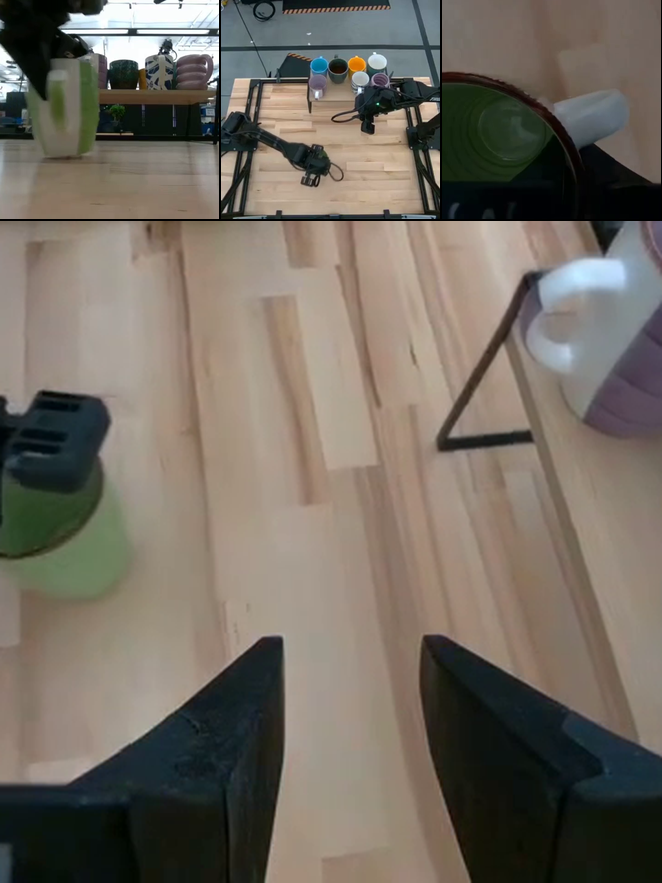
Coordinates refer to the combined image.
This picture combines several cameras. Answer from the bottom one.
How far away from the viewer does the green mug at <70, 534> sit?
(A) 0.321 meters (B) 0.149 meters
A
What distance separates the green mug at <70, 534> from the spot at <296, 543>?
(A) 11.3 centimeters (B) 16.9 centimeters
B
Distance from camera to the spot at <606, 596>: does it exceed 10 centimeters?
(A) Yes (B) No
A
